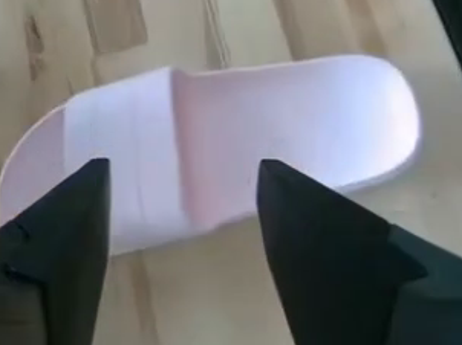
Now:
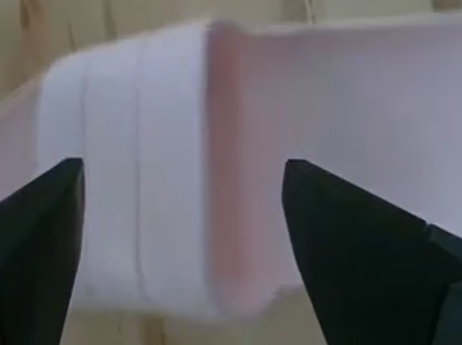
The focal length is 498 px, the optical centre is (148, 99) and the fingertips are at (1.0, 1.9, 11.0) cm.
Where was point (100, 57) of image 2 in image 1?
[104, 92]
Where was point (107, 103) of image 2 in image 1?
[112, 121]
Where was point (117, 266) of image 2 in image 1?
[127, 212]
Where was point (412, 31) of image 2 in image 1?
[282, 72]
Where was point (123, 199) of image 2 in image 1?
[129, 174]
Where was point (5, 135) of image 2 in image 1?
[33, 149]
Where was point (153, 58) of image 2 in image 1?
[140, 91]
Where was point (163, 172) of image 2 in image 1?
[153, 155]
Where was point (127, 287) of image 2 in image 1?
[135, 221]
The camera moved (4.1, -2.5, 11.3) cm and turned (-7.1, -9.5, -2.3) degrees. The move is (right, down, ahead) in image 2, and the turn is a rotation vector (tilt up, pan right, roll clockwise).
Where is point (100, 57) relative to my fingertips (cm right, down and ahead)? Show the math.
In image 1: (104, 92)
Lens distortion: small
Corrected for the turn = (104, 92) rotated by (7.1, 9.5, 2.3) degrees = (188, 30)
Disparity in x = 188 - 100 = 88 px
Pixels from centre = 188 - 148 = 40 px
Depth = (focal length * move right - pixels from centre * move ahead) / disparity = (498 * 4.1 - 40 * 11.3) / 88 = (2041.8 - 452) / 88 = 1589.8 / 88 = 18.1 cm
Right of the camera = (x - centre x) * depth / focal length = (100 - 148) * 18.1 / 498 = -1.7 cm
Down from the camera = (y - centre y) * depth / focal length = (57 - 99) * 18.1 / 498 = -1.5 cm
Offset = (right, down, depth) - fingertips = (-1.7, -1.5, 18.1) - (1.0, 1.9, 11.0) = (-2.7, -3.4, 7.1) cm
If I closed now, would that point be between the fingertips? no
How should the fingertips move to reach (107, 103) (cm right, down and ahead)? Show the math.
In image 1: (112, 121)
Lens distortion: small
Corrected for the turn = (112, 121) rotated by (7.1, 9.5, 2.3) degrees = (195, 59)
Disparity in x = 195 - 107 = 88 px
Pixels from centre = 195 - 148 = 47 px
Depth = (focal length * move right - pixels from centre * move ahead) / disparity = (498 * 4.1 - 47 * 11.3) / 88 = (2041.8 - 531.1) / 88 = 1510.7 / 88 = 17.2 cm
Right of the camera = (x - centre x) * depth / focal length = (107 - 148) * 17.2 / 498 = -1.4 cm
Down from the camera = (y - centre y) * depth / focal length = (103 - 99) * 17.2 / 498 = 0.1 cm
Offset = (right, down, depth) - fingertips = (-1.4, 0.1, 17.2) - (1.0, 1.9, 11.0) = (-2.4, -1.8, 6.2) cm
If I closed now, would that point be between the fingertips? no
